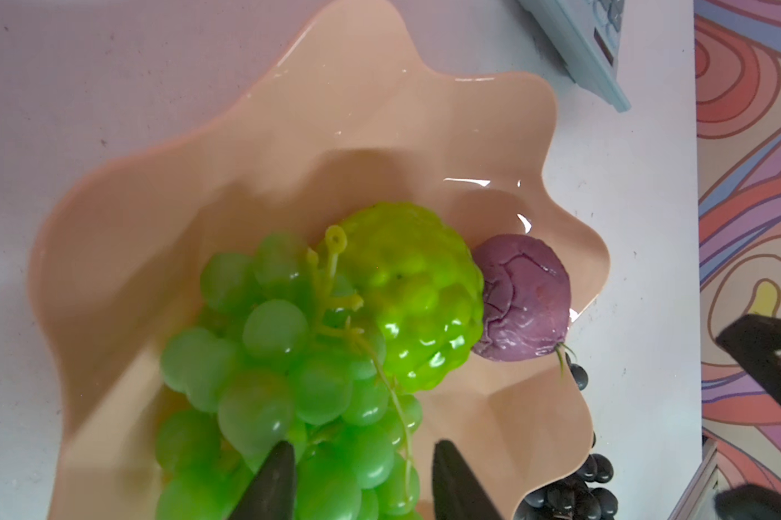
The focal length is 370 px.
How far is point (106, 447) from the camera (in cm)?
10.1
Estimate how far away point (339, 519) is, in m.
0.100
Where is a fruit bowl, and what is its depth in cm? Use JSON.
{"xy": [355, 129], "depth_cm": 14.4}
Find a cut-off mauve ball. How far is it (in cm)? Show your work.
Location: (525, 278)
Edge pixels: (521, 235), (522, 359)
Apparent size = sqrt((522 - 521)^2 + (359 - 235)^2) = 124 px
True size ≈ 5.4 cm
Depth = focal length * true size / apparent size = 370 * 5.4 / 124 = 16.1 cm
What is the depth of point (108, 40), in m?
0.131
